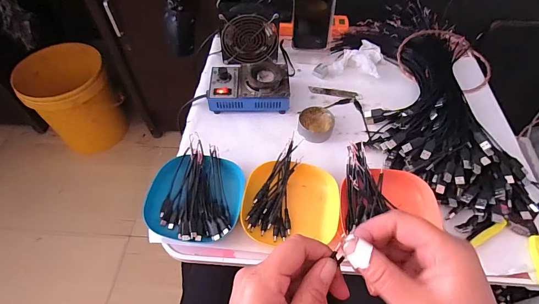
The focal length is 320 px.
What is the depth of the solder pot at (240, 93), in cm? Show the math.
Edges: (207, 91), (290, 91)
Real size ≈ 15.9 cm
Apparent size = 290 − 207 = 83 px
Distance from the camera = focal length × real size / apparent size = 320 × 15.9 / 83 = 61.3 cm
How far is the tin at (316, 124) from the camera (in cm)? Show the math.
Edges: (297, 124), (334, 124)
Real size ≈ 6.8 cm
Apparent size = 334 − 297 = 37 px
Distance from the camera = focal length × real size / apparent size = 320 × 6.8 / 37 = 58.8 cm
